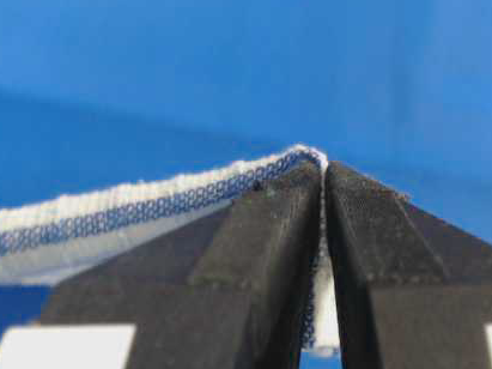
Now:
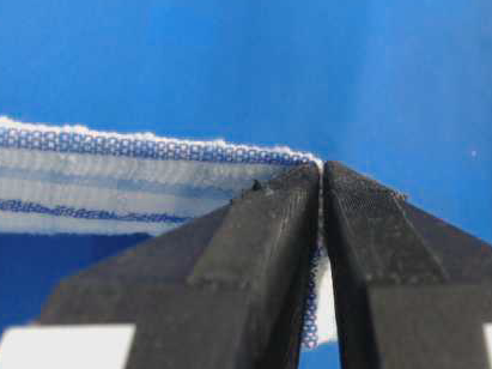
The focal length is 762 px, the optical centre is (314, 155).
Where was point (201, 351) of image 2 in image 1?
on the gripper
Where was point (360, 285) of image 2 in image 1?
on the gripper
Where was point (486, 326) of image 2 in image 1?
on the gripper
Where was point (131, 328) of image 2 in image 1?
on the gripper
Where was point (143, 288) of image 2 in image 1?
on the gripper
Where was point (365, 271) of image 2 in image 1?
on the gripper
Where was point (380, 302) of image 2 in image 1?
on the gripper
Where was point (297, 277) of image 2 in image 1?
on the gripper
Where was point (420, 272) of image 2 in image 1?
on the gripper
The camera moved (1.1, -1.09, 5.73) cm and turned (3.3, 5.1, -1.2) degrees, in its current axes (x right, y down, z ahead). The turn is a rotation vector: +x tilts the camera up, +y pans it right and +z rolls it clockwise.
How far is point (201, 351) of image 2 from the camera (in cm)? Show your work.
Same point in image 1: it moves with the camera, so can't triangulate
Depth ~ 8.0 cm
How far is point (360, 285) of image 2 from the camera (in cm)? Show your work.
Same point in image 1: it moves with the camera, so can't triangulate
Depth ~ 9.8 cm
